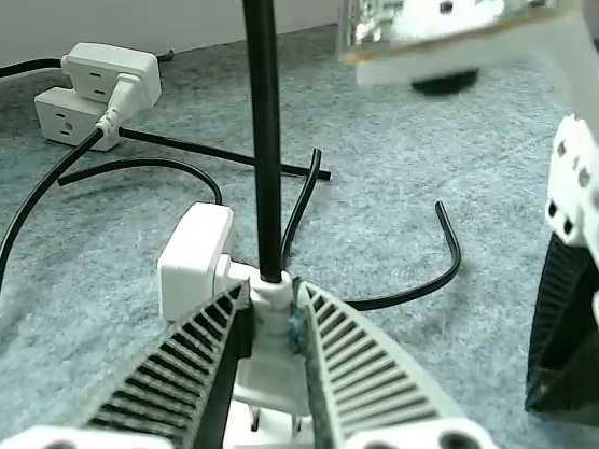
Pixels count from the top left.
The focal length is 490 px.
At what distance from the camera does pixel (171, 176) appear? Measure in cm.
27.8

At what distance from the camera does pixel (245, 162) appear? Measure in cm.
28.5

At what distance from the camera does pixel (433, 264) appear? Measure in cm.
22.5

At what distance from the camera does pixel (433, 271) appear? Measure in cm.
22.1

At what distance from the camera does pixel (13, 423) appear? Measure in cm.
15.3

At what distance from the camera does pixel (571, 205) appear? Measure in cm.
14.3

